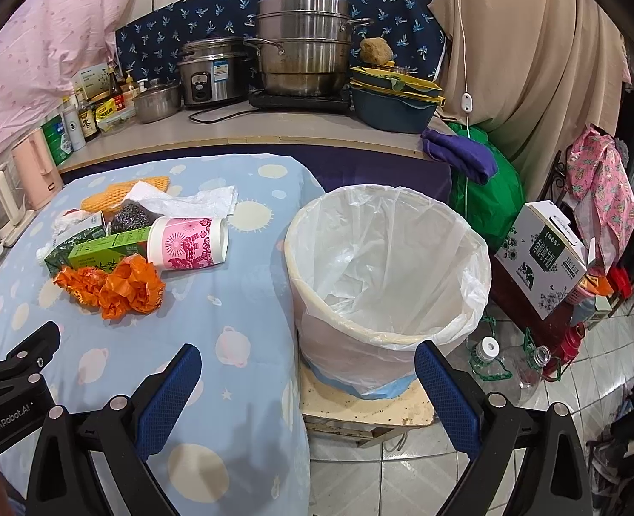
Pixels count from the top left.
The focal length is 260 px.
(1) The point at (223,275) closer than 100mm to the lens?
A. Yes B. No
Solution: B
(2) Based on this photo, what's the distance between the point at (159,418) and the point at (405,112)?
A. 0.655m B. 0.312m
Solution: A
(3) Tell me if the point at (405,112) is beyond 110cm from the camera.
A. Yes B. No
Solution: B
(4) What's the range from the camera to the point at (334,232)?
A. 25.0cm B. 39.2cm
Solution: B
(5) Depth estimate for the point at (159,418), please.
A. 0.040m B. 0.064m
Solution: B
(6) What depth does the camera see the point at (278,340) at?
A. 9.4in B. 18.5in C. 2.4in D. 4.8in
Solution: A
